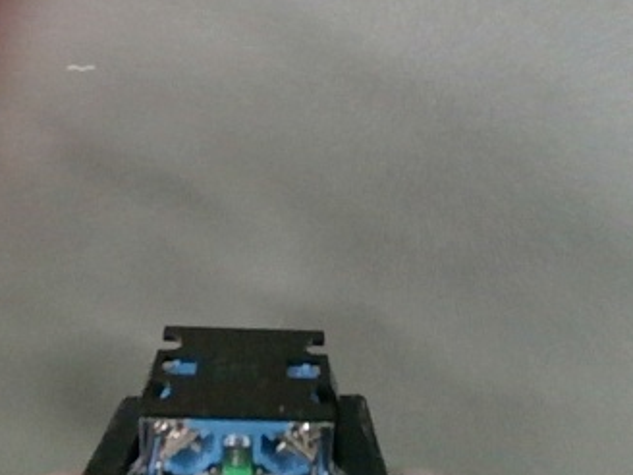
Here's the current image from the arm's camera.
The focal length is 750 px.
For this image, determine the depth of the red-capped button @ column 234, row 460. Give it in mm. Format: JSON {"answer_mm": 124}
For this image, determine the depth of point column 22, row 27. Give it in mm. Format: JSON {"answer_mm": 177}
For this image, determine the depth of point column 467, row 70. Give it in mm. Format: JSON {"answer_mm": 178}
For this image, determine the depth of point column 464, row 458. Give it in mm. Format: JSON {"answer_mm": 231}
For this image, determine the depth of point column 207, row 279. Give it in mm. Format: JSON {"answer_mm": 207}
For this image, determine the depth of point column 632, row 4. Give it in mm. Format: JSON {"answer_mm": 170}
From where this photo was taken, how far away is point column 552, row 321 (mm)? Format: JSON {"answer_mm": 208}
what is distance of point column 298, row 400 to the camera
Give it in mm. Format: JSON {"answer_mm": 130}
